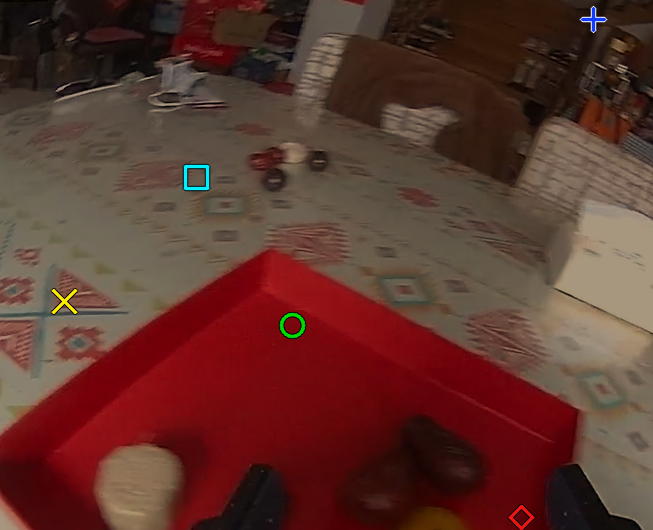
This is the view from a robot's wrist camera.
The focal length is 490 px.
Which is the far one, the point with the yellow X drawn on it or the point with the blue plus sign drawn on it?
The point with the blue plus sign drawn on it is the farther one.

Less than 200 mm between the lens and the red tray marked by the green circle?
no

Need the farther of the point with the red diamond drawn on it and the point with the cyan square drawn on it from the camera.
The point with the cyan square drawn on it is more distant.

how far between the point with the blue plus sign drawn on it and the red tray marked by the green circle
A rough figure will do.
3694 mm or so.

